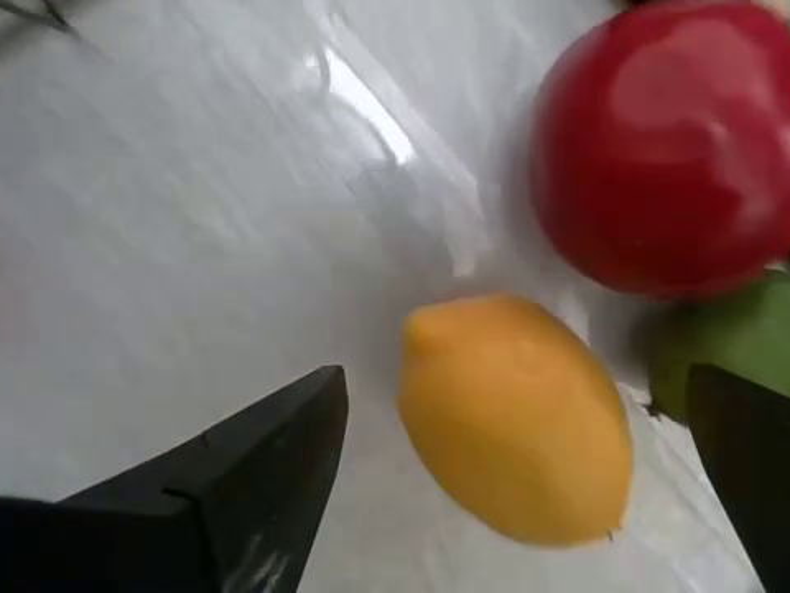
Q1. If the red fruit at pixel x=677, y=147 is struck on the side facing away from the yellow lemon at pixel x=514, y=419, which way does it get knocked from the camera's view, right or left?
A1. left

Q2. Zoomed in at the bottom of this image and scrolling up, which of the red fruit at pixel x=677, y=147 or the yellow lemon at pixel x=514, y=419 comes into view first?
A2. the yellow lemon

